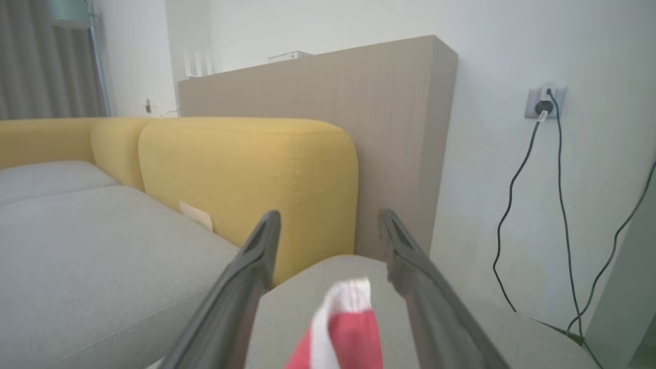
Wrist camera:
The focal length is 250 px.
1. For this image, determine the depth of the wooden panel @ [359, 102]. No need to be exact.
0.78 m
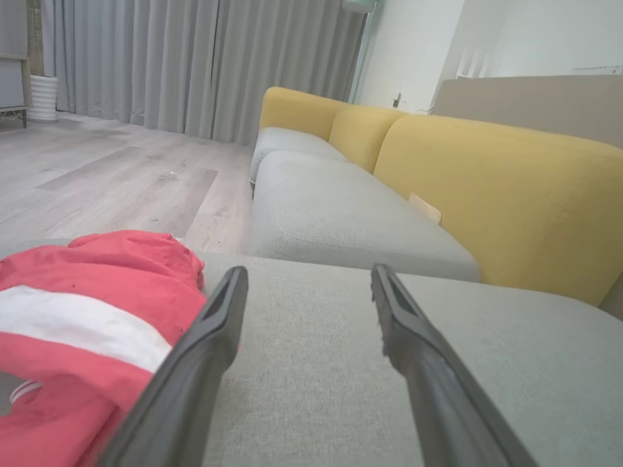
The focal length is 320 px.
2. For this image, determine the depth of the surface at [483, 289]. No need to be exact.
0.55 m
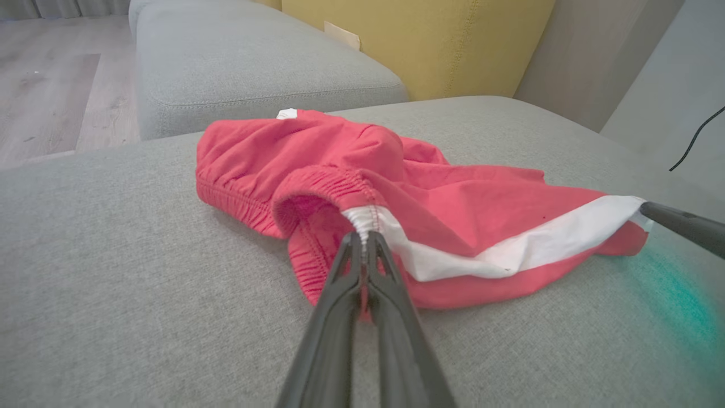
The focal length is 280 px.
3. For this image, determine the depth of the yellow backrest @ [441, 39]. No need to be exact.
0.61 m
